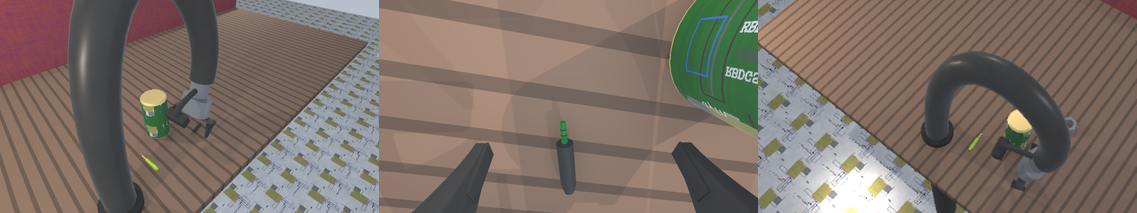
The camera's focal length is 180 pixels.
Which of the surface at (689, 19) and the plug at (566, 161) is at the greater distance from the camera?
The farther one is the plug at (566, 161).
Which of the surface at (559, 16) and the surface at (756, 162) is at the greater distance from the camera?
The farther one is the surface at (756, 162).
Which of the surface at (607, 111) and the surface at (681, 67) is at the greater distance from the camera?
The farther one is the surface at (607, 111).
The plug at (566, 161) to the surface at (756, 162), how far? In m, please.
About 0.129 metres.
